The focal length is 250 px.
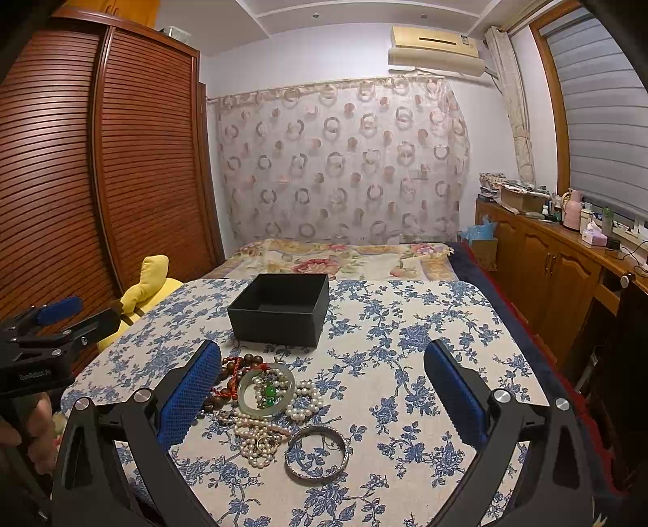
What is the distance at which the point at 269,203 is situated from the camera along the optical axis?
2258 mm

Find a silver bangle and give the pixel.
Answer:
[317, 452]

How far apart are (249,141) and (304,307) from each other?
2.157m

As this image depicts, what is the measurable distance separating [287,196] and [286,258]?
97.1 centimetres

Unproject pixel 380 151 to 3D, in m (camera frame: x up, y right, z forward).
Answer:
(1.056, 0.495, 1.934)

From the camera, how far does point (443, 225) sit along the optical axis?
6.763ft

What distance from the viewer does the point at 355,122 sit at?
186.7cm

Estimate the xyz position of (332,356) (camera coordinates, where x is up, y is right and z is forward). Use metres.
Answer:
(-0.110, 0.012, 0.321)

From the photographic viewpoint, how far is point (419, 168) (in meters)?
1.920

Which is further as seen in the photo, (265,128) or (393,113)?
(265,128)

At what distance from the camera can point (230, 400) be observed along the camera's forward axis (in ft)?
0.834

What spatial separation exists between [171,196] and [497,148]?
259.2 cm

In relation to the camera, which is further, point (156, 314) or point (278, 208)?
point (278, 208)

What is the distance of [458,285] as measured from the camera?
0.464 metres

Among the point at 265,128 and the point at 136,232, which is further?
the point at 265,128

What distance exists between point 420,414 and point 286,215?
2.221 meters

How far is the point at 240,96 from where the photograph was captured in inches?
73.03

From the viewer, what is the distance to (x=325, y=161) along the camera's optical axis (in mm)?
2046
